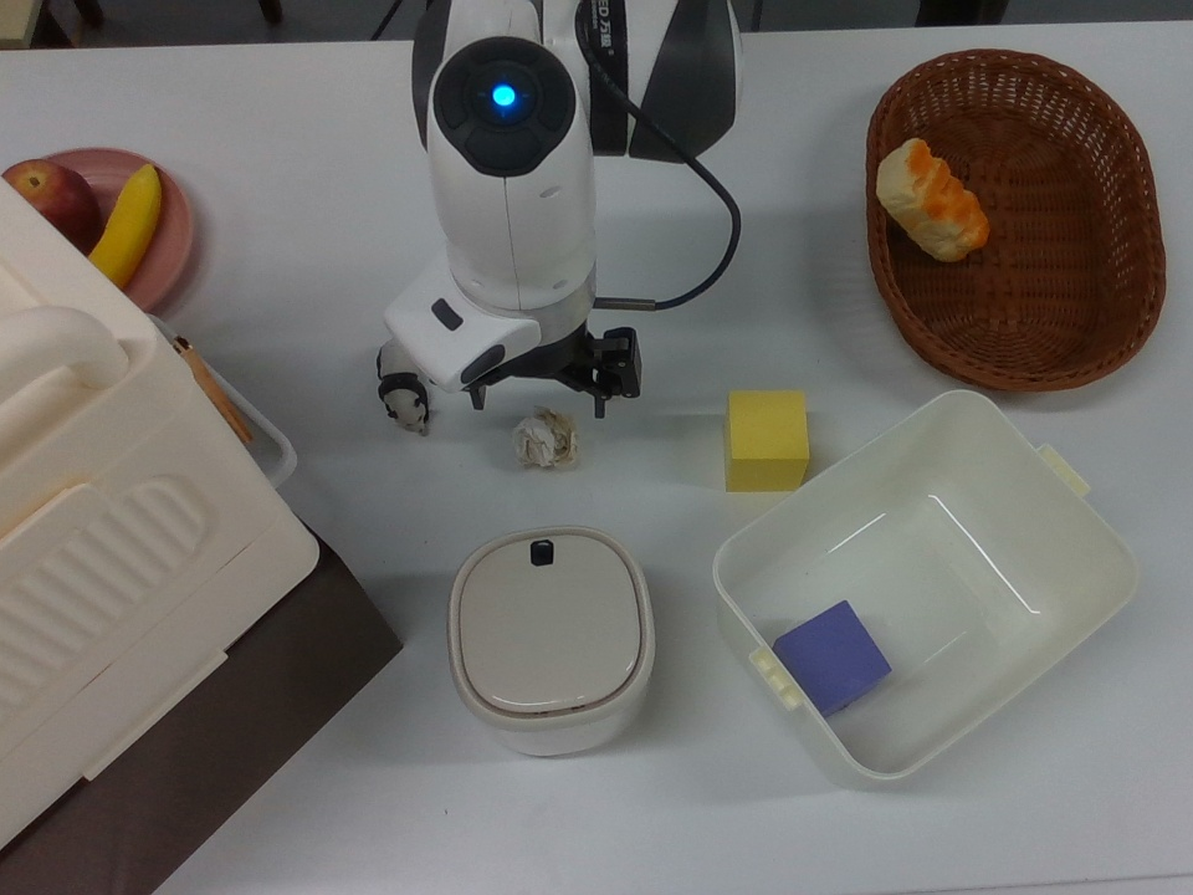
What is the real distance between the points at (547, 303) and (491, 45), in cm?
15.1
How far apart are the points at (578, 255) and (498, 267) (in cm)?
5.4
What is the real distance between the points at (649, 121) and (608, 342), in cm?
18.8
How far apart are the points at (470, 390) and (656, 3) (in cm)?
33.5
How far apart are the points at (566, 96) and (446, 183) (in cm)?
7.3
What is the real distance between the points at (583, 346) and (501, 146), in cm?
22.8
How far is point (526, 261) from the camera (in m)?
0.595
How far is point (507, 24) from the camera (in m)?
0.574
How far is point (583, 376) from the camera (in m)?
0.797
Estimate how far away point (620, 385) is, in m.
0.800
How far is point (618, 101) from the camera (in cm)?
60.9
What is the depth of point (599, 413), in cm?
84.7
